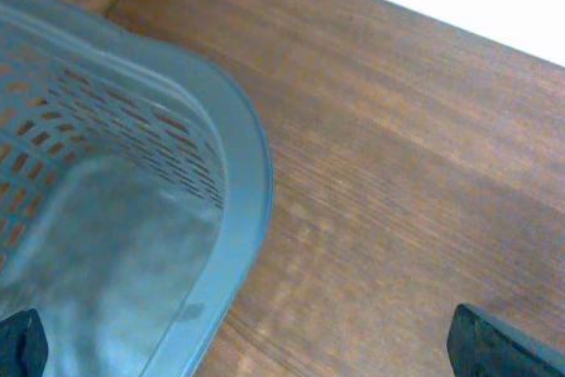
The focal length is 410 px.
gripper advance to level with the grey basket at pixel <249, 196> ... 7 centimeters
